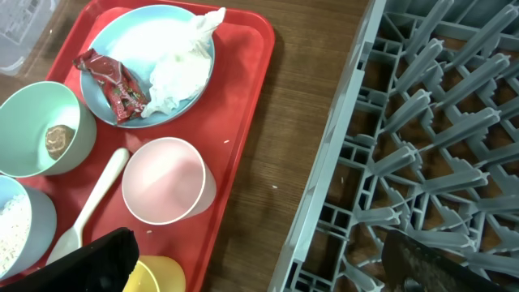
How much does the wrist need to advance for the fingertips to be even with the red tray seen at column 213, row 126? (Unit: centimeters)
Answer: Around 23.6 cm
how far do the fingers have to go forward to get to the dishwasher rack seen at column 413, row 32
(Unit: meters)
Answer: Around 0.271 m
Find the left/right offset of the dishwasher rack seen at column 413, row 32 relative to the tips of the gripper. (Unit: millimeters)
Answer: Right by 187 mm
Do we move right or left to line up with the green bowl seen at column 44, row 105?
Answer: Left
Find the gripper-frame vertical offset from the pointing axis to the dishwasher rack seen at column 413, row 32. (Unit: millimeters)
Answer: Up by 65 mm
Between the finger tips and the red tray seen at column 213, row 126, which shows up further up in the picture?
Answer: The red tray seen at column 213, row 126
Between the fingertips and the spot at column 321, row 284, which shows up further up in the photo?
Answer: The fingertips
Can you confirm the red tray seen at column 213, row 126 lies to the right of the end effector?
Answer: No
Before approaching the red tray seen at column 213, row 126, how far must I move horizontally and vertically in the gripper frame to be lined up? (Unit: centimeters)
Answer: Left by 5.5 cm, down by 4.3 cm
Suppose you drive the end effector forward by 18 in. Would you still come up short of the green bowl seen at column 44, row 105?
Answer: No
